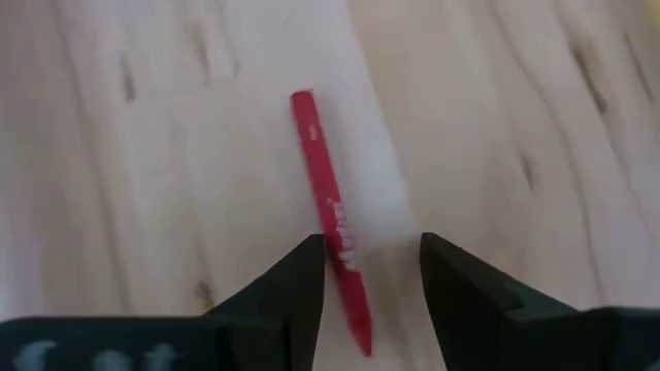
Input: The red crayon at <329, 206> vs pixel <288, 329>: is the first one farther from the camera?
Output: yep
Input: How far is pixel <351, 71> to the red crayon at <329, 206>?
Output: approx. 4.8 centimetres
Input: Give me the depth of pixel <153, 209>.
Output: approx. 10.9 centimetres
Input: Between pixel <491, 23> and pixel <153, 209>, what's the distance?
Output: approx. 13.6 centimetres
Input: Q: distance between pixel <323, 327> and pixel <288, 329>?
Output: approx. 5.9 centimetres
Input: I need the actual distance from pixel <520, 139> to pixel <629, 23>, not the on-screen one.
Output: approx. 6.5 centimetres
